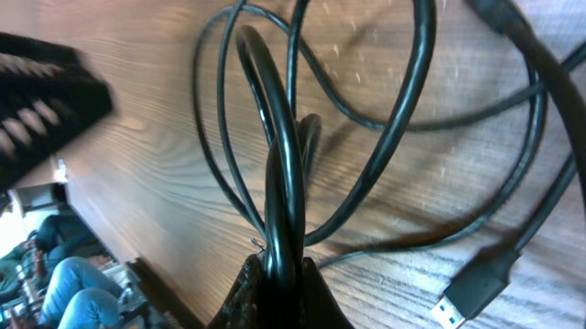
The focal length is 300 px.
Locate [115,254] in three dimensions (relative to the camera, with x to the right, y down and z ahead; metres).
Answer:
(-0.302, 0.159, 0.510)

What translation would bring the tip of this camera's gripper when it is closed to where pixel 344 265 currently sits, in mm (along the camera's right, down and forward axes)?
(33, 27, 85)

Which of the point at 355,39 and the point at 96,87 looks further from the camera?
the point at 355,39

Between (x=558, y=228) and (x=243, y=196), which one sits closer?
(x=558, y=228)

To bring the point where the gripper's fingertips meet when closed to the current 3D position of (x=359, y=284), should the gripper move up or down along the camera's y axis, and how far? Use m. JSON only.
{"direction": "down", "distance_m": 0.037}

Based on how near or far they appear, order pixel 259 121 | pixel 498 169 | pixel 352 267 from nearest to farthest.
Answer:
1. pixel 498 169
2. pixel 352 267
3. pixel 259 121

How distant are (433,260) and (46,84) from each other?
17.7 centimetres

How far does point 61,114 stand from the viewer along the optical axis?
108 mm

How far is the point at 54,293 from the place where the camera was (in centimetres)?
149.1

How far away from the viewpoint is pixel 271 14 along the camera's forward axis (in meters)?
0.181

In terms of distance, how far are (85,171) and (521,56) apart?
64.5 centimetres

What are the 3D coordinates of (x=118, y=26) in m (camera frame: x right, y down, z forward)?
(-0.198, -0.157, 0.339)

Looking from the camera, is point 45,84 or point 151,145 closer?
point 45,84

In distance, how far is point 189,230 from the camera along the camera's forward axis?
30.7cm

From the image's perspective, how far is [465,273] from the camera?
132mm

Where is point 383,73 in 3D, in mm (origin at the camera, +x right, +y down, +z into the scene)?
(45, -43, 143)

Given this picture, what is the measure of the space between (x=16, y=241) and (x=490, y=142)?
13.612ft

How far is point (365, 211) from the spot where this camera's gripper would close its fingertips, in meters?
0.081

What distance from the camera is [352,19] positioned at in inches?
5.87

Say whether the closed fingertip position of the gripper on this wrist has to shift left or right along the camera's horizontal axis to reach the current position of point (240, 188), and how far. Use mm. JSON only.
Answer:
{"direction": "left", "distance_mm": 37}

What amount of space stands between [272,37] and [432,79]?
0.336 ft

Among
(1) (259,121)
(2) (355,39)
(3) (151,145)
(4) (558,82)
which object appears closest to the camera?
(4) (558,82)

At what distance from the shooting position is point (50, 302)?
1482 millimetres

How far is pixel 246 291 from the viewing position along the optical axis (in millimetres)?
67

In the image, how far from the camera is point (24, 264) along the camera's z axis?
9.135 ft

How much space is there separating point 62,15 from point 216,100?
0.434m

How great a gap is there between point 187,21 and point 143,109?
0.131m
